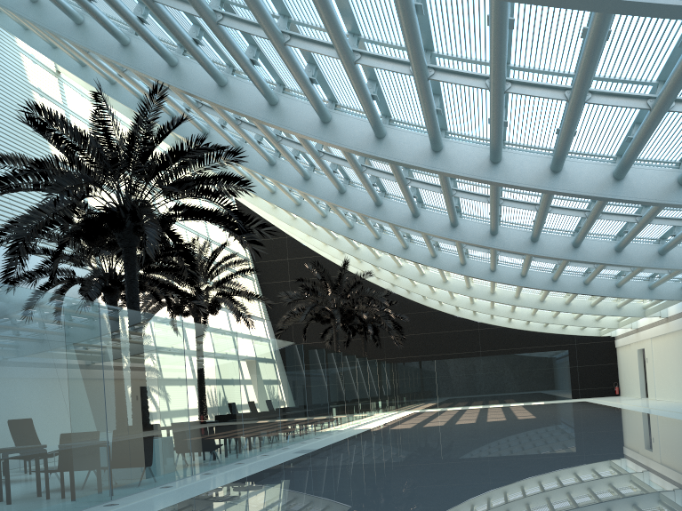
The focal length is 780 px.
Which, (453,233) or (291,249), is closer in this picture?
(453,233)

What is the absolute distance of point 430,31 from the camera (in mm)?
9479

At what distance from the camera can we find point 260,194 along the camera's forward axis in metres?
26.3

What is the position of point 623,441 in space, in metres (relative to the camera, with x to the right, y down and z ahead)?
(5.23, 3.40, 13.84)

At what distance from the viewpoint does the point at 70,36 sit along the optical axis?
47.3 ft

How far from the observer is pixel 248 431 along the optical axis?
15.9 meters

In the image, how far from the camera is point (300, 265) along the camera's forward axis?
45157 mm

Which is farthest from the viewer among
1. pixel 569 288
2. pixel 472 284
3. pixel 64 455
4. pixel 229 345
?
pixel 472 284

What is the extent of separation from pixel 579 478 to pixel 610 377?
3396 cm

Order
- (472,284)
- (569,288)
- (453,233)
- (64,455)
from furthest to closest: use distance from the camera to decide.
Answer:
(472,284), (569,288), (453,233), (64,455)

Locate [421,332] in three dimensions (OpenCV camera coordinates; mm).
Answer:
(4484, 4316, 43210)

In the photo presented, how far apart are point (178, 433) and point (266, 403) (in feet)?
16.8

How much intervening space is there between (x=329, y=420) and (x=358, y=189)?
814cm

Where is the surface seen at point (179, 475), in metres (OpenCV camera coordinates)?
(-2.62, 3.54, 12.21)

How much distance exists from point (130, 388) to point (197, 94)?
212 inches

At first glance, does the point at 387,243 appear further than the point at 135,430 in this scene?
Yes

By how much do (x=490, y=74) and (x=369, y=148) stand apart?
400 centimetres

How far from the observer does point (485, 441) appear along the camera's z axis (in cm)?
1629

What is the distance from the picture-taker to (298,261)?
45213 millimetres

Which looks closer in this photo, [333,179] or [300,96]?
[300,96]

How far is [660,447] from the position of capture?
1222 centimetres

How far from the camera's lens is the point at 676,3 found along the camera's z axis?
631cm

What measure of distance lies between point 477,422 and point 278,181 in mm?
10436
